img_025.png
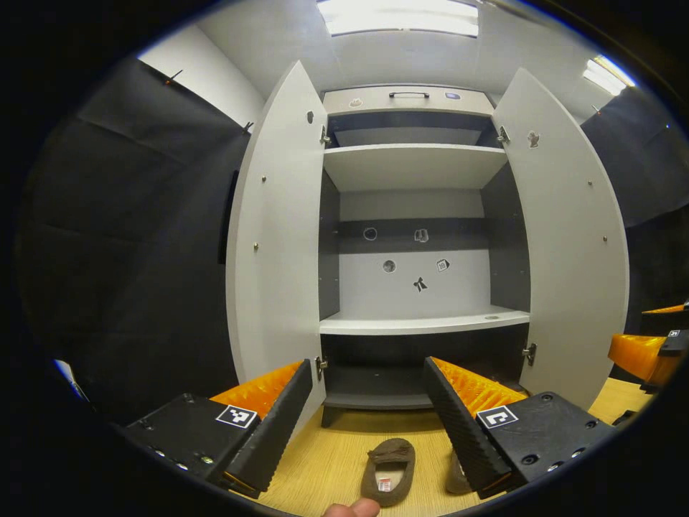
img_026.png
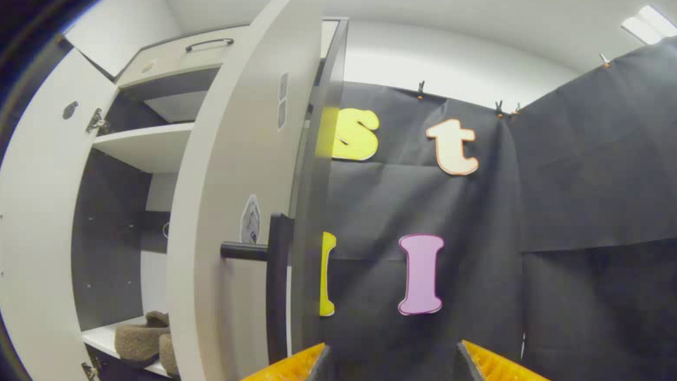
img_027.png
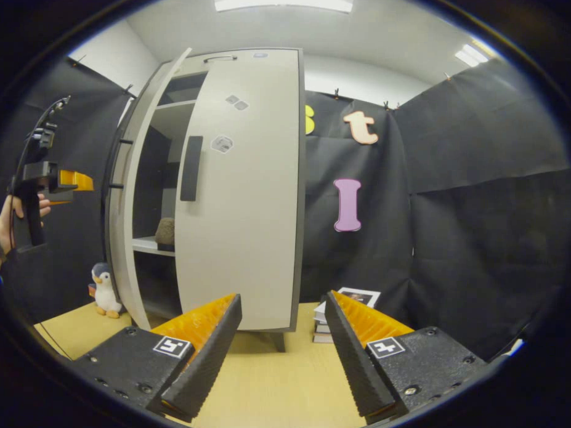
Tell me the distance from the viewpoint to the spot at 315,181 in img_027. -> 96.2 cm.
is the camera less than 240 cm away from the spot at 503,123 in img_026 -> Yes.
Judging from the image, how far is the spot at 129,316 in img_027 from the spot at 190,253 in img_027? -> My estimate is 45.7 cm.
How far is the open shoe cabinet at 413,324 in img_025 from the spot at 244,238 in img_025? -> Around 38.0 cm, point to point.
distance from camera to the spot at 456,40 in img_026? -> The camera is 126.2 cm from the spot at 456,40 in img_026.
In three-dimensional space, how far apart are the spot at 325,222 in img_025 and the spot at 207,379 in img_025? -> ~94.0 cm
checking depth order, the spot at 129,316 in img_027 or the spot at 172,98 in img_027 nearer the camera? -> That's the spot at 129,316 in img_027.
